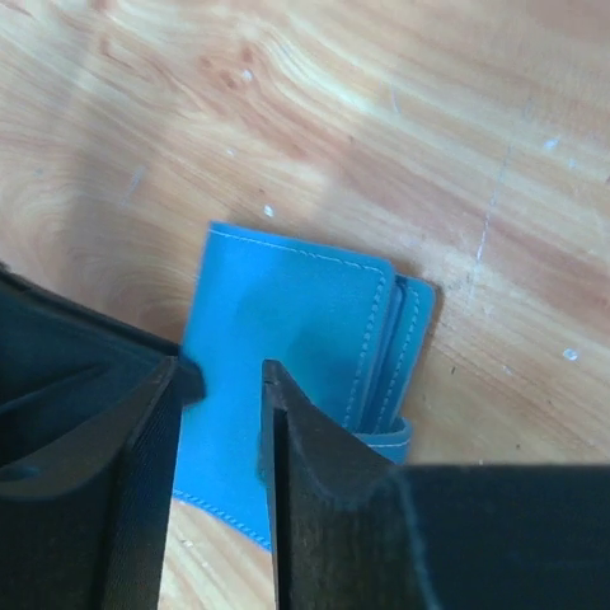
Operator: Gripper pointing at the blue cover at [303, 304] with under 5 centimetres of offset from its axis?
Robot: Yes
